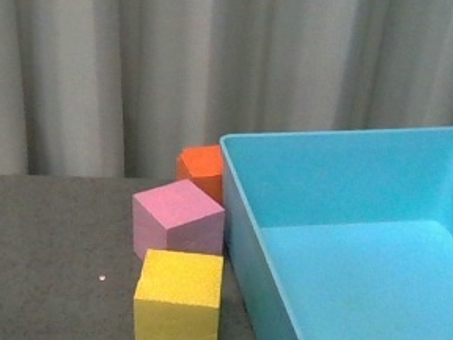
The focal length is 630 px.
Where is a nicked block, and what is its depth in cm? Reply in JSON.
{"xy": [176, 219], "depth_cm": 51.5}
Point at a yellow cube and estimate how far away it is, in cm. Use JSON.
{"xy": [176, 298], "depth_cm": 42.7}
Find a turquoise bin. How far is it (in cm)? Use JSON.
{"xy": [370, 236], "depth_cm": 59.5}
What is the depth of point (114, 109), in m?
0.678
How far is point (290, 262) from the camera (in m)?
0.561
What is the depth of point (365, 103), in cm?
70.8
